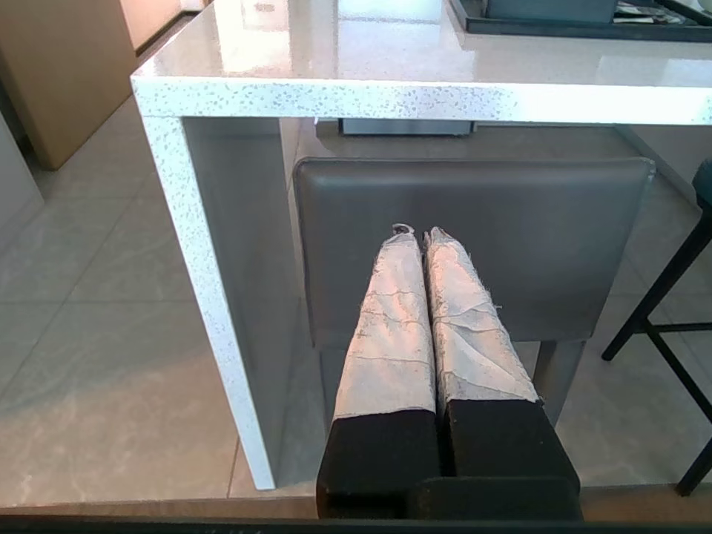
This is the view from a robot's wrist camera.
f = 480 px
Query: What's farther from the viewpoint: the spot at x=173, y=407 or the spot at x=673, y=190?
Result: spot at x=673, y=190
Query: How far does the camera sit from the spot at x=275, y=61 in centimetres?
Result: 51.5
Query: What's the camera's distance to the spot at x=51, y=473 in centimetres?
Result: 105.0
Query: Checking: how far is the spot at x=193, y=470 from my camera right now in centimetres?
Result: 104.8
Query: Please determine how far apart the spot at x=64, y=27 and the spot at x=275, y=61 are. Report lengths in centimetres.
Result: 215.0
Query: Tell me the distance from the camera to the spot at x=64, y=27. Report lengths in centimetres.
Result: 212.8
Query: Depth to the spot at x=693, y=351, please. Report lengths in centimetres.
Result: 127.9
